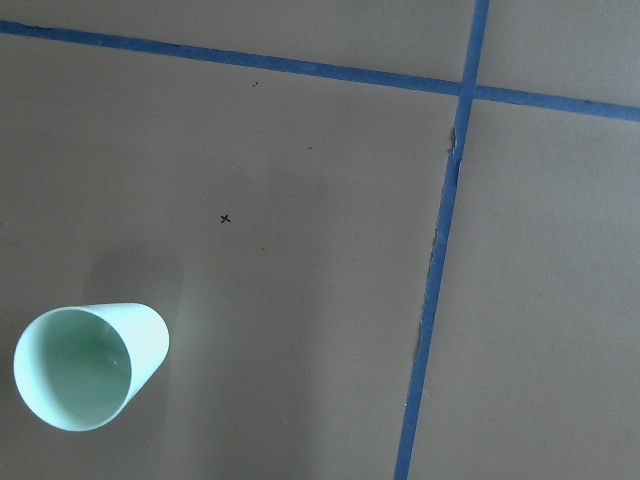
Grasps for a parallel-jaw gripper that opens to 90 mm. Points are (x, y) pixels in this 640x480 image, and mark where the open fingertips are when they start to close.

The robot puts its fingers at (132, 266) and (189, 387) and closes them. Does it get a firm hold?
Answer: No

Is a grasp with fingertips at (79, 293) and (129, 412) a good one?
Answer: Yes

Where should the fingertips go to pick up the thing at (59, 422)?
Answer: [[73, 295], [130, 414]]

